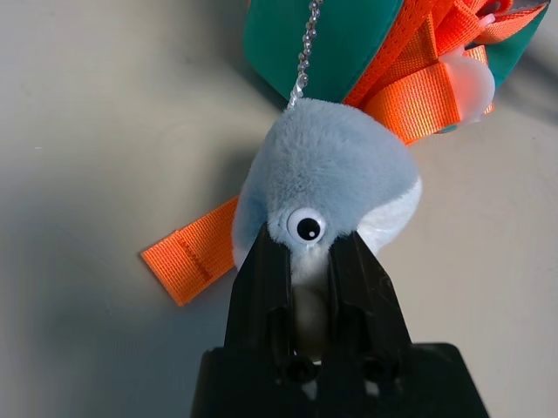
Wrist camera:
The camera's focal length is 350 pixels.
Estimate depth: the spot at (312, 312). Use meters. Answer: 0.091m.
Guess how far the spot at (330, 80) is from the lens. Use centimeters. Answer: 16.5cm.
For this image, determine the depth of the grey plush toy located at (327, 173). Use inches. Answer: 4.1in.
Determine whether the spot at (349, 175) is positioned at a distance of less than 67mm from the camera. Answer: No.
